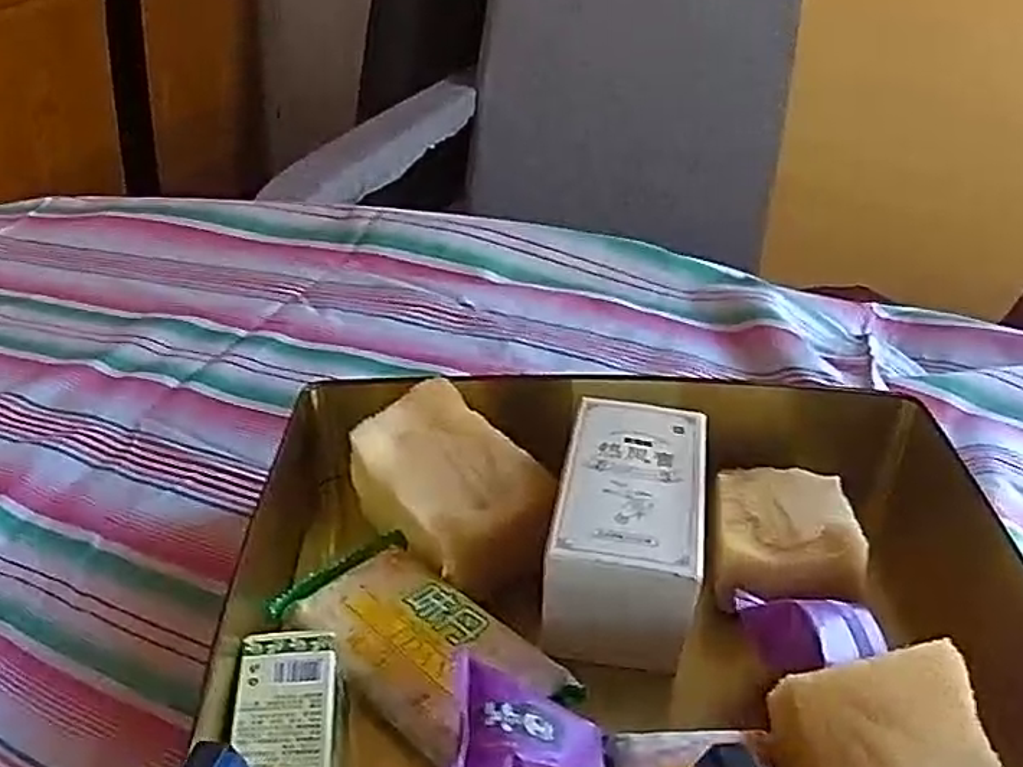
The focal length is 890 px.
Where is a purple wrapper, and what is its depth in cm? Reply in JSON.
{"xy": [532, 760], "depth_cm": 22.9}
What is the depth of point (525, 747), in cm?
23.0
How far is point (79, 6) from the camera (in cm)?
92.6
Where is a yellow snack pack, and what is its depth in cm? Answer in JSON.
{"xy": [411, 655], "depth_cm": 28.8}
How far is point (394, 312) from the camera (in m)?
0.511
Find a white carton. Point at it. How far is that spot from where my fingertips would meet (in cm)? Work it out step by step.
Where the fingertips would meet: at (466, 748), depth ≈ 13.1 cm
White carton: at (621, 542), depth ≈ 28.7 cm
Forward = object depth - fingertip depth = 28.7 - 13.1 = 15.6 cm
Right of the fingertips ≈ 5.1 cm
Down from the fingertips ≈ -2.7 cm
Distance = √(forward² + right² + down²) = √(15.6² + 5.1² + (-2.7)²) = 16.6 cm
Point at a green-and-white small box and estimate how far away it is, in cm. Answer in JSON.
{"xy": [284, 730], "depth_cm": 24.9}
